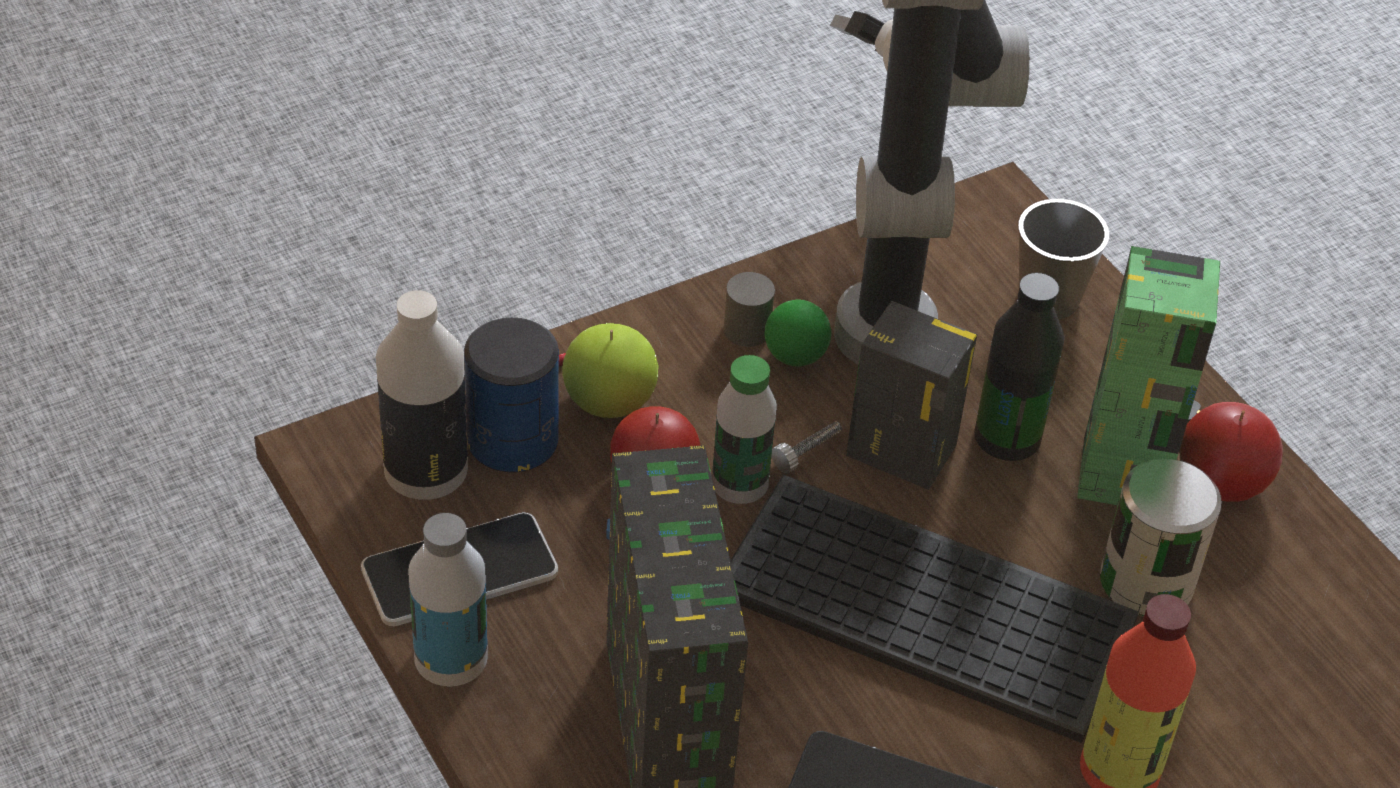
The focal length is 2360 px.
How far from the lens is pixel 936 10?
1765 mm

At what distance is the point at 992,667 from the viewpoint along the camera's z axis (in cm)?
176.9

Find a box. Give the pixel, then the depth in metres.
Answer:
(1149, 367), 1.792 metres

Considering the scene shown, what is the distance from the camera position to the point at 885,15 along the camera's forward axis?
3.32 metres

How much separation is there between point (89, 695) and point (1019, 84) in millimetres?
1194

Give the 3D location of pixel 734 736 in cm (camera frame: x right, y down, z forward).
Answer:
(2.3, 23.2, 160.2)

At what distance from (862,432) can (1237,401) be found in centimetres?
33.7

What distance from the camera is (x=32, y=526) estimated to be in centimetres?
261.2

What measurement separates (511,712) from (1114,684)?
1.444 feet

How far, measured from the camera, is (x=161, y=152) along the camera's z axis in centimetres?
304.6

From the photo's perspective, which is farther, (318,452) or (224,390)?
(224,390)

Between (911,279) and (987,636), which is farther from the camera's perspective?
(911,279)

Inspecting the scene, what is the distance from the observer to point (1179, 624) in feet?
5.22

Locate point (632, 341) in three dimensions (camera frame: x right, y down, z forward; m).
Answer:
(-0.055, -0.043, 1.912)

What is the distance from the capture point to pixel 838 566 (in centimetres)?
182.9

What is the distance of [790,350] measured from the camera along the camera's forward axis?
1.96m

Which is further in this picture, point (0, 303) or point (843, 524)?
point (0, 303)

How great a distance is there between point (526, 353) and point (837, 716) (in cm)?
37.1

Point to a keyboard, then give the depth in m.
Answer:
[929, 606], 1.806 m
